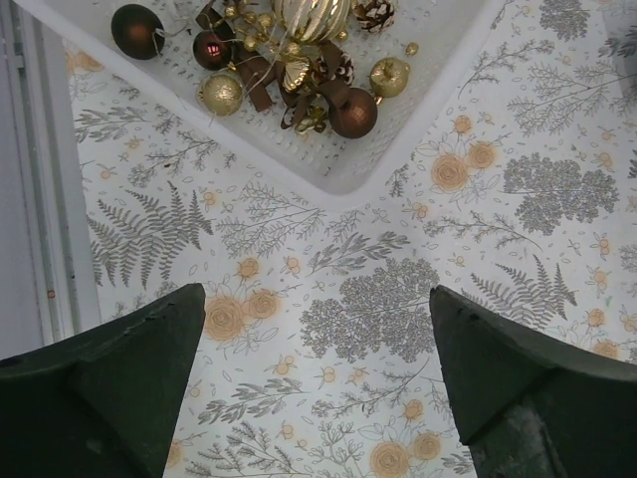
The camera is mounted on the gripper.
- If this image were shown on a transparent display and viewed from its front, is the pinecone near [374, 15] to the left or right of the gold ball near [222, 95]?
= right
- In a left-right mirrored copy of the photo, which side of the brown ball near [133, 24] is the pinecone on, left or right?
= left
